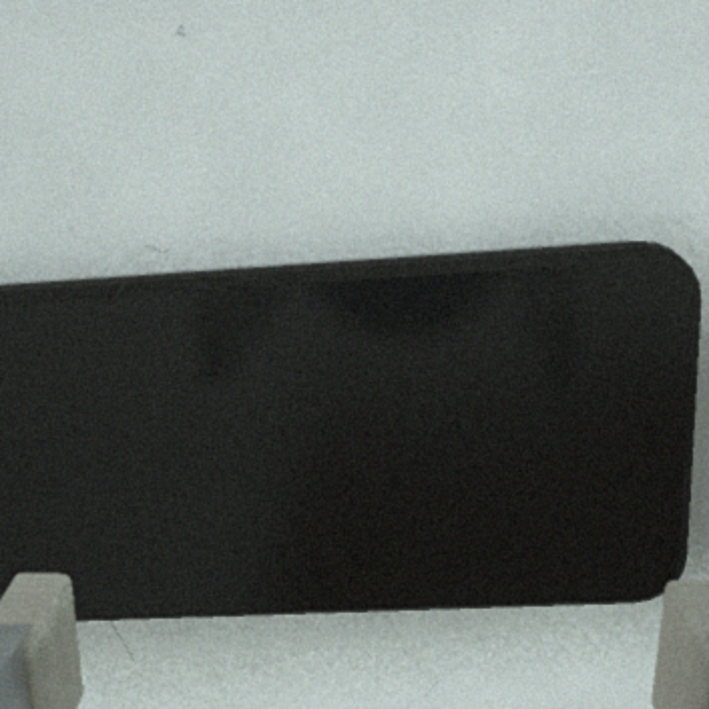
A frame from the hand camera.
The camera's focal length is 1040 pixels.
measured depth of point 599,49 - 180 mm.
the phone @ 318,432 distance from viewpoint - 196 mm.
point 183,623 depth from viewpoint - 220 mm.
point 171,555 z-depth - 206 mm.
